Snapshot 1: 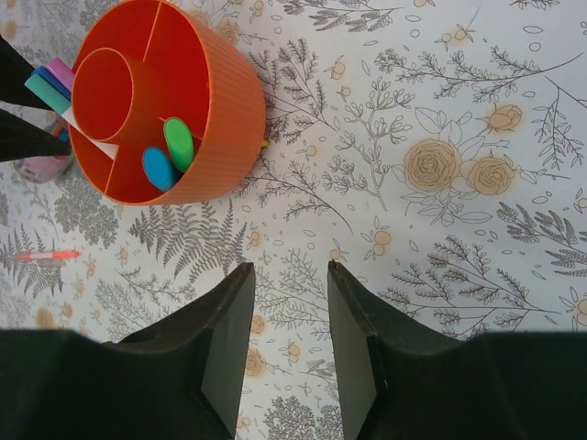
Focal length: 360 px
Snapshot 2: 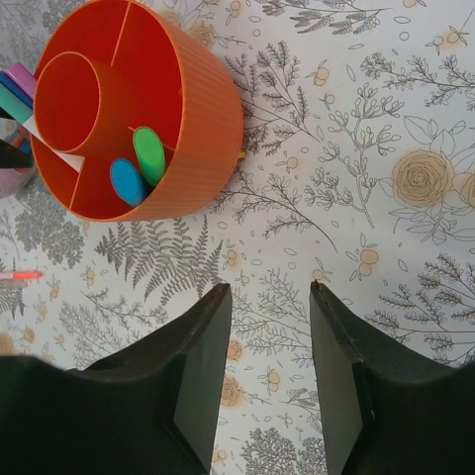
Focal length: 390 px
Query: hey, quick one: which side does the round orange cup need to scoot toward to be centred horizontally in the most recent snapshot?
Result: right
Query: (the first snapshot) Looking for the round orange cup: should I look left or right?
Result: left
